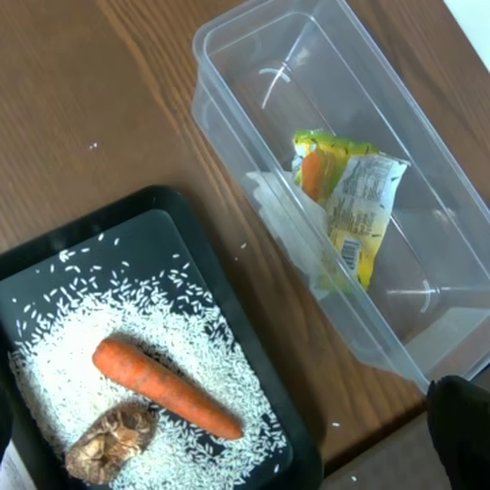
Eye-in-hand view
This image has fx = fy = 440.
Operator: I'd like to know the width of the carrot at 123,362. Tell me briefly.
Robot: 2.5 cm, roughly.
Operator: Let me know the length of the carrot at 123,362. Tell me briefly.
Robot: Around 12.9 cm, longest side.
